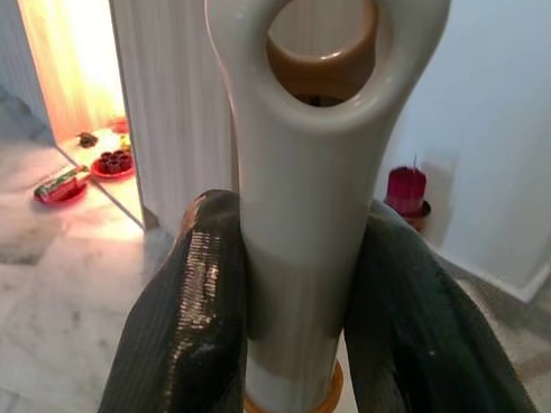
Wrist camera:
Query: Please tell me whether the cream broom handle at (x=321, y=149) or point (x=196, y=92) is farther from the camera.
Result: point (x=196, y=92)
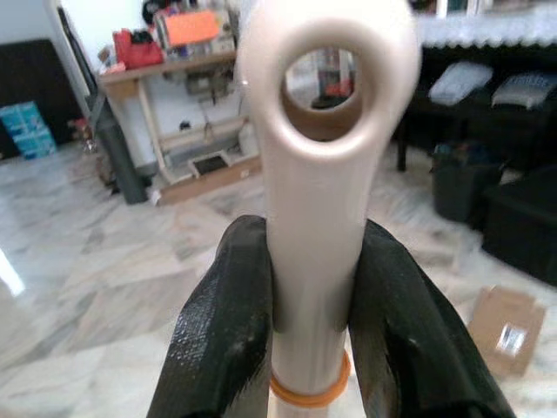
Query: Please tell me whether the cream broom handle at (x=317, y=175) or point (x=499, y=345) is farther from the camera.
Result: point (x=499, y=345)
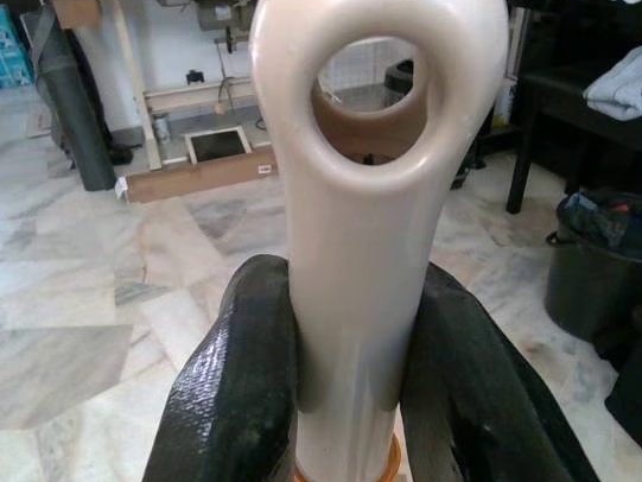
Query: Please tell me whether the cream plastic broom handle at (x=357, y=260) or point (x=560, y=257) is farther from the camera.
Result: point (x=560, y=257)
